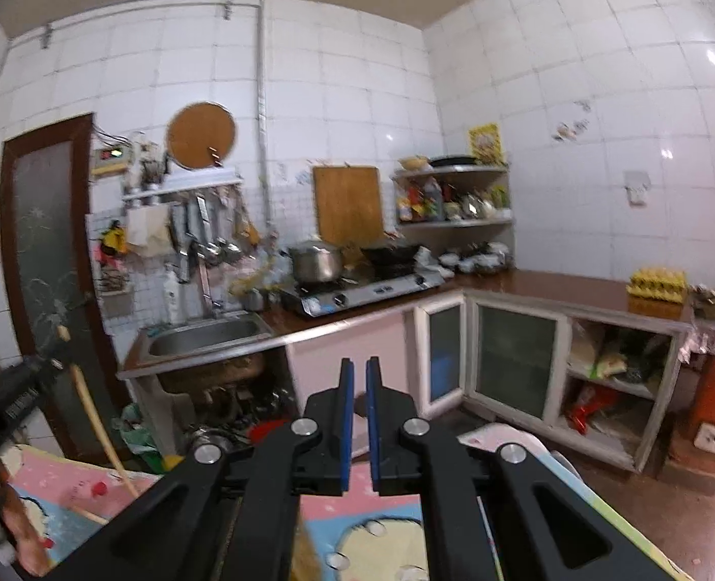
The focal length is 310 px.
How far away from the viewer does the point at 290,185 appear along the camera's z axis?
157.1 centimetres

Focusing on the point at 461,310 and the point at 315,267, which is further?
the point at 461,310

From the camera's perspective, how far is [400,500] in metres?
0.333

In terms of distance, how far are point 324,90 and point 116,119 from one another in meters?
1.192

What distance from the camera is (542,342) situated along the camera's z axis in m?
1.164

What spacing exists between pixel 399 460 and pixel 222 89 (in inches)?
70.34

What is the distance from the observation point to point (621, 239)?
1.171 meters

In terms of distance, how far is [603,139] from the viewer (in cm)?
110.6

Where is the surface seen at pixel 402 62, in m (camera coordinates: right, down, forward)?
(0.331, -1.660, 1.829)

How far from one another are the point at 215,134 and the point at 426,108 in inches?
59.01

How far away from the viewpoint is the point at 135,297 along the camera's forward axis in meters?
1.235

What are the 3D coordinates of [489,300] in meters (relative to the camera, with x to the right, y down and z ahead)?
(0.614, 0.050, 1.376)

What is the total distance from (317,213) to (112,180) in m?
1.114

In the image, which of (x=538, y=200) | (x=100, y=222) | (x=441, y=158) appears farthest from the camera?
(x=441, y=158)

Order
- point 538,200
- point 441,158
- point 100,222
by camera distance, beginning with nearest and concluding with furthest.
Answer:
1. point 100,222
2. point 538,200
3. point 441,158

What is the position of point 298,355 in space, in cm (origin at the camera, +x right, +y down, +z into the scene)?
(-21.4, 23.7, 110.9)

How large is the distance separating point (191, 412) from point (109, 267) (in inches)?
33.85

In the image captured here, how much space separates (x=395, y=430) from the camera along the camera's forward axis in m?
0.078

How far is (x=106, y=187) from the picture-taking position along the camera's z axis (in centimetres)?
107.8

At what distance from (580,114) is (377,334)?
1.601 m

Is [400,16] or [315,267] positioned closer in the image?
[315,267]

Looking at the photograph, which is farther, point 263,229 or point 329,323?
point 263,229

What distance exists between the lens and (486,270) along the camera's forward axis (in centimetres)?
168.9
